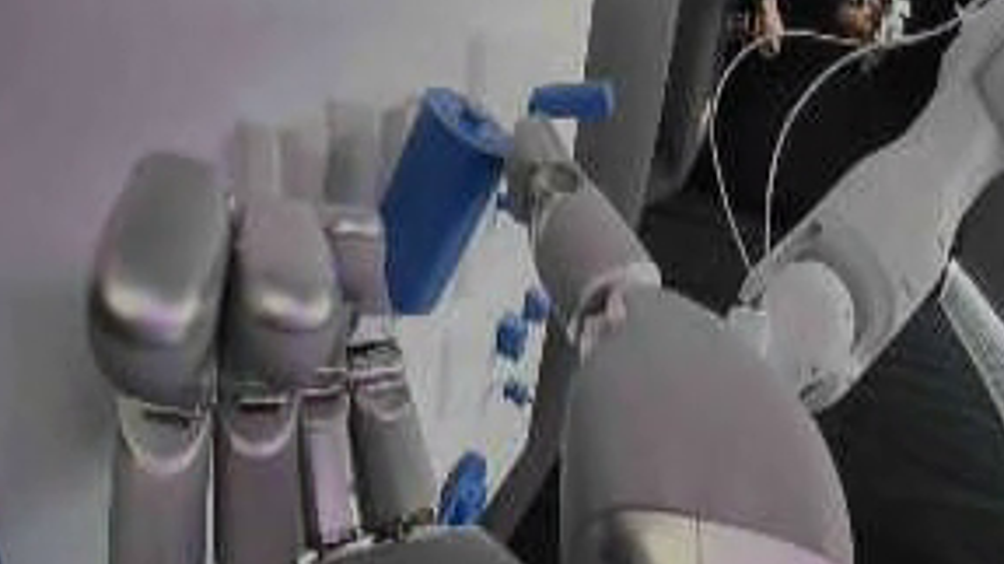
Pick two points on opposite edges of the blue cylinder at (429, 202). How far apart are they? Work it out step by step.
Real span ≈ 3.1 cm
Endpoints: (390, 186), (478, 222)
Span in the image = √((478 − 390)² + (222 − 186)²) = 95 px
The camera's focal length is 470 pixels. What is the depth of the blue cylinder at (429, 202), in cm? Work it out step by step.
Depth = focal length × real span ÷ span in the image = 470 × 3.1 ÷ 95 = 15.3 cm
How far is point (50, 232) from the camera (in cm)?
8.5
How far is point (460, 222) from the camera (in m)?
0.155
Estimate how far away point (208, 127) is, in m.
0.113
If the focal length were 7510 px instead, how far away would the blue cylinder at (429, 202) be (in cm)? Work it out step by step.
Depth = focal length × real span ÷ span in the image = 7510 × 3.1 ÷ 95 = 245.1 cm
